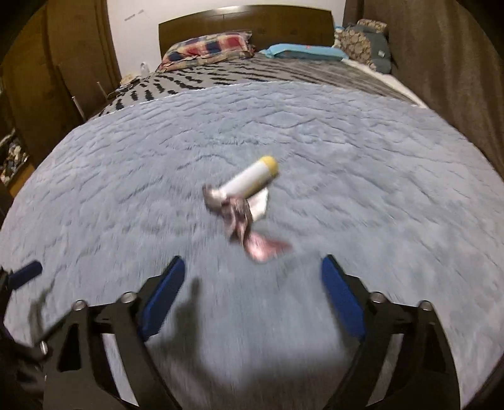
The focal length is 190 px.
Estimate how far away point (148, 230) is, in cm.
16.1
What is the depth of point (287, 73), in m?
0.59
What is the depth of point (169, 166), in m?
0.22
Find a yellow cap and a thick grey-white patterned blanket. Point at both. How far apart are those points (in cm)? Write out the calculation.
Yellow cap: at (270, 161), depth ≈ 18.4 cm
Thick grey-white patterned blanket: at (378, 185), depth ≈ 17.2 cm
Difference across the image ≈ 11.8 cm
Depth difference = 18.4 − 17.2 = 1.2 cm
Straight-line distance = √(difference across the image² + depth difference²) = √(11.8² + 1.2²) = 11.9 cm
